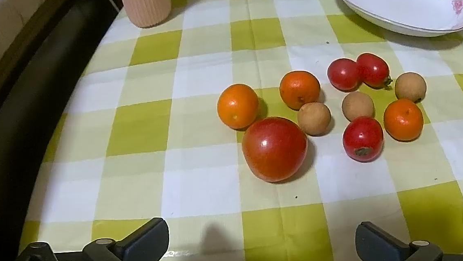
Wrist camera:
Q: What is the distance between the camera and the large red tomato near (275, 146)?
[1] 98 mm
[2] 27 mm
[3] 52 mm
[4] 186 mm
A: [4] 186 mm
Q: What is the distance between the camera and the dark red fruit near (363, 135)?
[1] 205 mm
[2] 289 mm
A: [1] 205 mm
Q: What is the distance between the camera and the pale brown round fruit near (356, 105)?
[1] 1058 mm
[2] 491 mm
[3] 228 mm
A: [3] 228 mm
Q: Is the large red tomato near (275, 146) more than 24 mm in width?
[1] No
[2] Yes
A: [2] Yes
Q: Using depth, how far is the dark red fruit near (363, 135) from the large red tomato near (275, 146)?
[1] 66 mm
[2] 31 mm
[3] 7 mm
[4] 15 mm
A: [1] 66 mm
